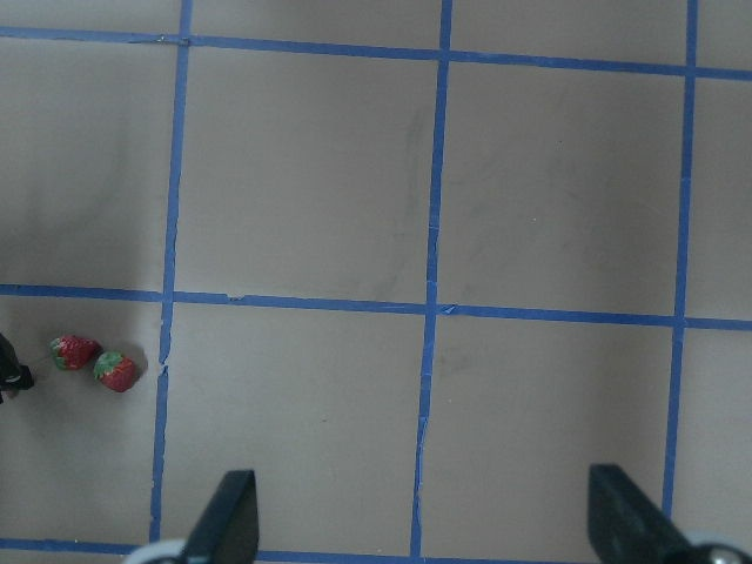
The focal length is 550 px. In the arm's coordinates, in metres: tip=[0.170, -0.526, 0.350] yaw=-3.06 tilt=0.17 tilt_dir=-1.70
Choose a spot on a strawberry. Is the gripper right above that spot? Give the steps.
Strawberry: pixel (74, 351)
Where the gripper would land: (382, 367)
Error right in the image ≈ -0.273 m
Error up in the image ≈ 0.023 m
Image right, in the arm's axes = (cos(yaw), sin(yaw)) = (cos(-3.06), sin(-3.06)) = (-0.997, -0.082)
Image up, in the arm's axes = (-sin(yaw), cos(yaw)) = (0.082, -0.997)
Move = error right * image right + error up * image up = -0.273 * (-0.997, -0.082) + 0.023 * (0.082, -0.997) = (0.274, -0.001) m
Target = tip + move = (0.170, -0.526) + (0.274, -0.001) = (0.444, -0.527) m
Length of the move = sqrt(0.274^2 + (-0.001)^2) = 0.274 m
Lined up (within 0.02 m)? 0.274 >= 0.02, so no
